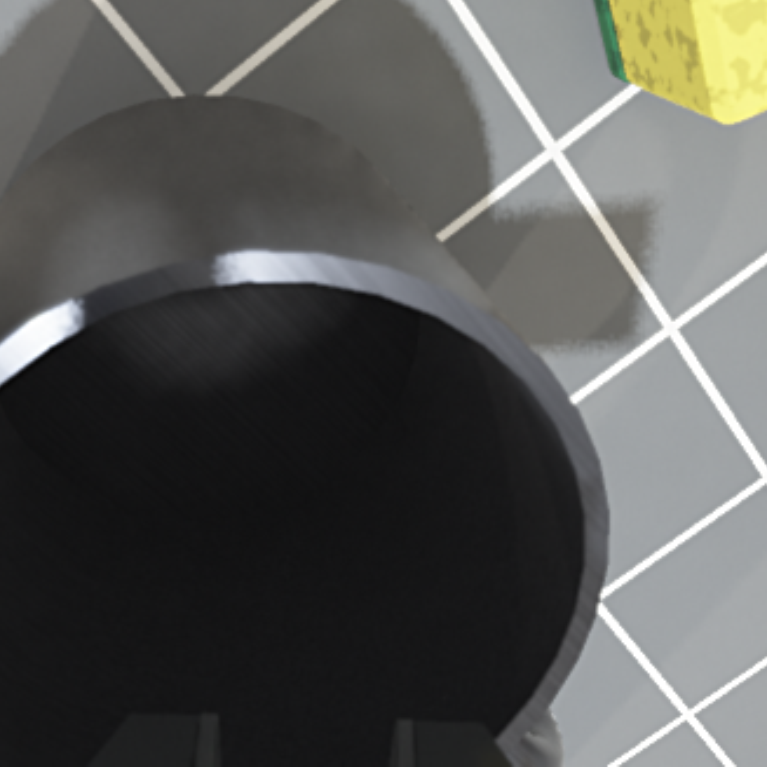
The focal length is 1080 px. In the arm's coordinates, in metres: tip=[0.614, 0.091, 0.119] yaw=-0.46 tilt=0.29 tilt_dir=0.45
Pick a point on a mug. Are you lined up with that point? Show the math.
Mug: at (231, 467)
Where the gripper would land: (233, 408)
Error right in the picture ≈ 0.000 m
Error up in the picture ≈ -0.013 m
Picture right, in the arm's axes = (cos(yaw), sin(yaw)) = (cos(-0.46), sin(-0.46)) = (0.896, -0.444)
Picture up, in the arm's axes = (-sin(yaw), cos(yaw)) = (0.444, 0.896)
Move = error right · picture right + error up · picture up = 0.000 · (0.896, -0.444) + (-0.013) · (0.444, 0.896) = (-0.006, -0.012) m
Target = tip + move = (0.614, 0.091) + (-0.006, -0.012) = (0.608, 0.079) m
Length of the move = √((-0.006)² + (-0.012)²) = 0.013 m
Lined up (within 0.02 m)? 0.013 < 0.02, so yes
